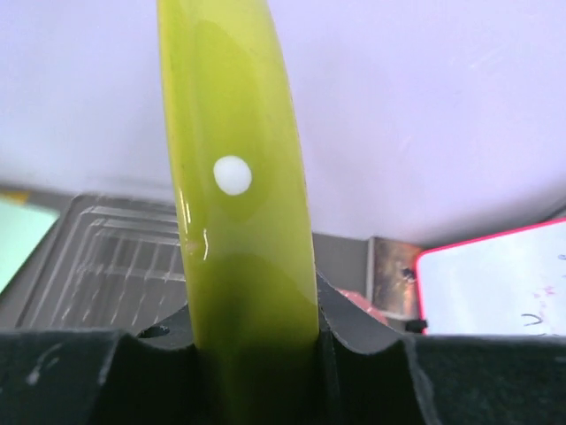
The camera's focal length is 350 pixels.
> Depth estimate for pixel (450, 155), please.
Approx. 0.470 m
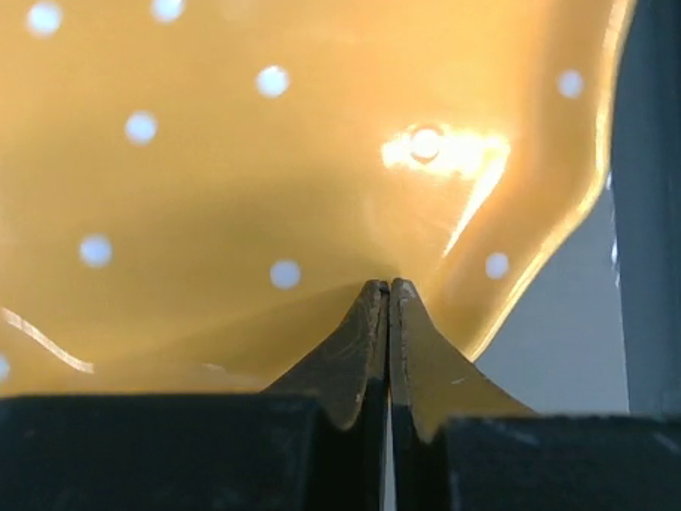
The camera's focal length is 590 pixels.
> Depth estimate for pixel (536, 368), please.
Approx. 0.169 m
